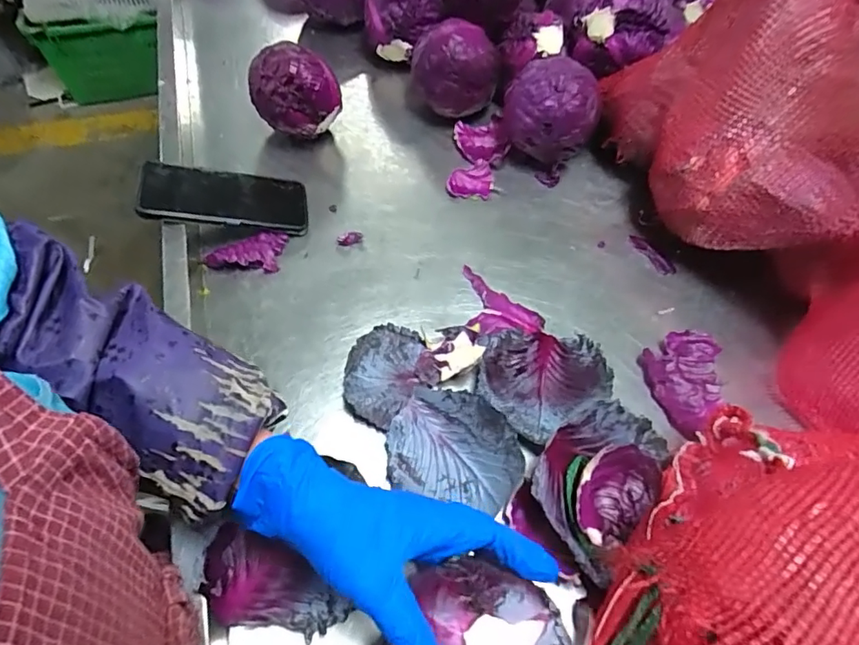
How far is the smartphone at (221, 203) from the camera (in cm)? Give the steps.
Edge pixels: (139, 188), (308, 208)
Physical size across the view ~ 18.2 cm
Size in the image = sqrt((308 - 139)**2 + (208 - 188)**2) = 170 px
Focal length ~ 510 px
Distance from the camera = focal length * physical size / size in the image = 510 * 18.2 / 170 = 54.6 cm
